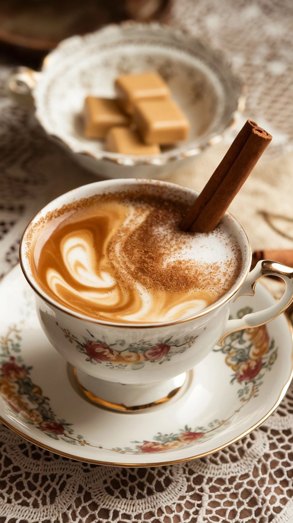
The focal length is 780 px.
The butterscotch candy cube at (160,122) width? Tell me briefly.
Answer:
roughly 2.6 cm
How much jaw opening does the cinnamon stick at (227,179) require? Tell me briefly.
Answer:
1.2 cm or so.
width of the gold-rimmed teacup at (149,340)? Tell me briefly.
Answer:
roughly 9.0 cm
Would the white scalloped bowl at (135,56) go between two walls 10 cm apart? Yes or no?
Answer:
No.
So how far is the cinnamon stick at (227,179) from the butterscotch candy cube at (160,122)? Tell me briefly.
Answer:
I get 13.7 cm.
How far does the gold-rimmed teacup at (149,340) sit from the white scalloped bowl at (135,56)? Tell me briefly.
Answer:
Looks like 27.5 cm.
